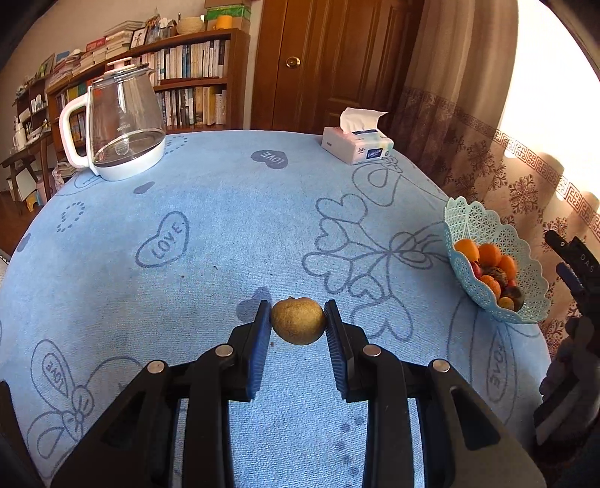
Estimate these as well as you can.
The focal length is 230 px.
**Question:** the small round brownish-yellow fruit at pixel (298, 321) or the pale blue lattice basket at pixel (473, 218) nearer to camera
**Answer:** The small round brownish-yellow fruit

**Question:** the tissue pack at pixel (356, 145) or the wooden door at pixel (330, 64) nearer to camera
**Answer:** The tissue pack

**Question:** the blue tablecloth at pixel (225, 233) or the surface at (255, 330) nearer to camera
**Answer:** The surface at (255, 330)

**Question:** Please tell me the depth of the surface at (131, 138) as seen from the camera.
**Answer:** About 267 millimetres

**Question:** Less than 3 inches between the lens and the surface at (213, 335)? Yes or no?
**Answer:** No

